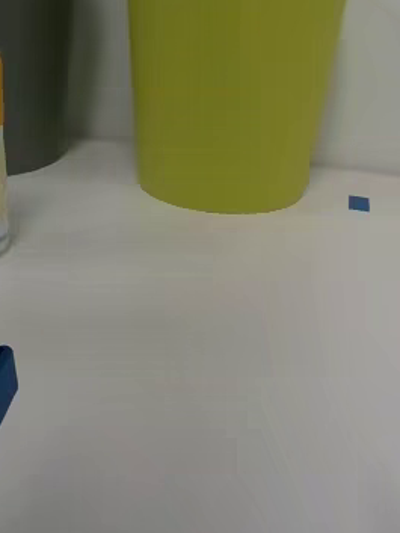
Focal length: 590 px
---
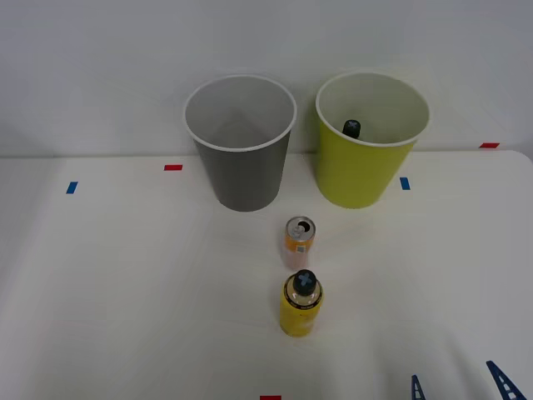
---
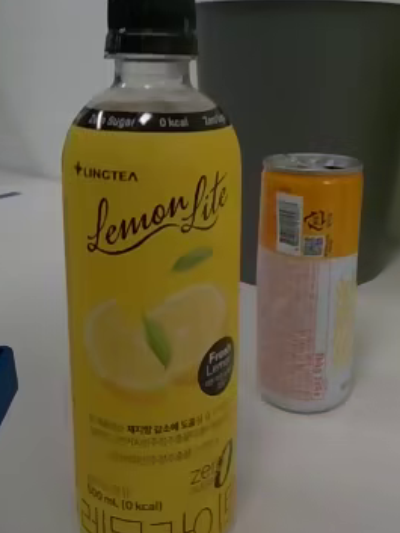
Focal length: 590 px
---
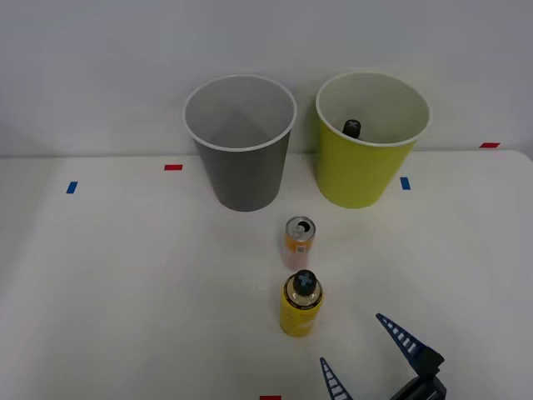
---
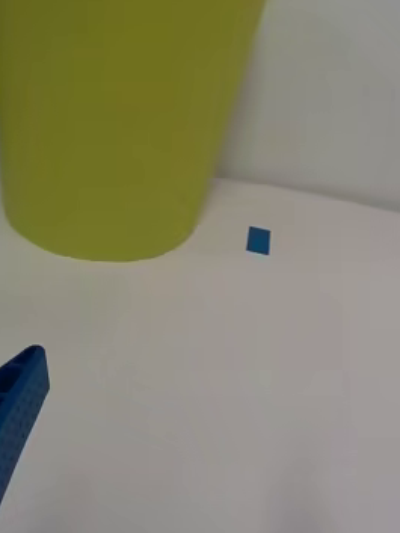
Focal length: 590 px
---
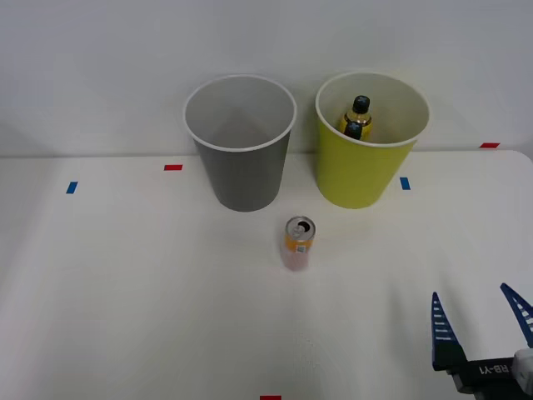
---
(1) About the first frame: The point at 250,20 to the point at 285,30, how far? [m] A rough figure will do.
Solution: 0.03 m.
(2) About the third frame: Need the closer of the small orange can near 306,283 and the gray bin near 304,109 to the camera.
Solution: The small orange can.
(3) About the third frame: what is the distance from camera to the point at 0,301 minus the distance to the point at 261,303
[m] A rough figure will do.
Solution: 0.15 m.
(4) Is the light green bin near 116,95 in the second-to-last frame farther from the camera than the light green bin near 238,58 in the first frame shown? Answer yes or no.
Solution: No.
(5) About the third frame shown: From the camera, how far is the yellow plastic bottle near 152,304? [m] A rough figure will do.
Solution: 0.19 m.
